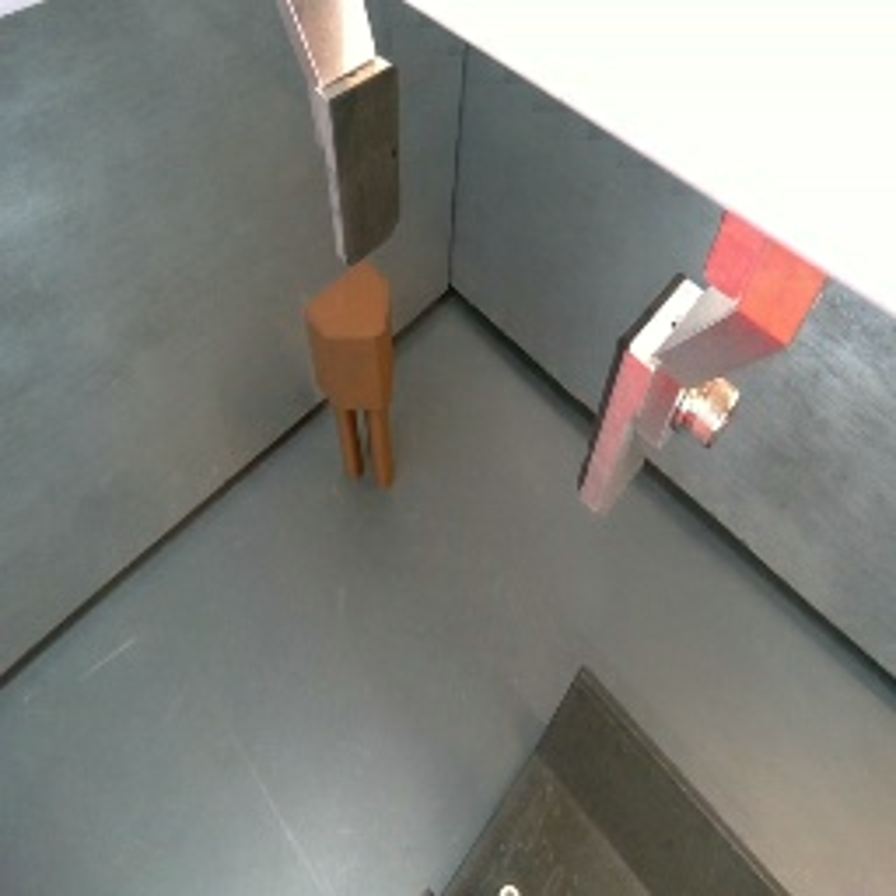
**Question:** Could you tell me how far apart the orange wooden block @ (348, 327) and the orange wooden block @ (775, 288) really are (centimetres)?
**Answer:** 20.2 centimetres

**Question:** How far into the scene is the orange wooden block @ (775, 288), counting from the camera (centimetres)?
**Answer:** 8.3 centimetres

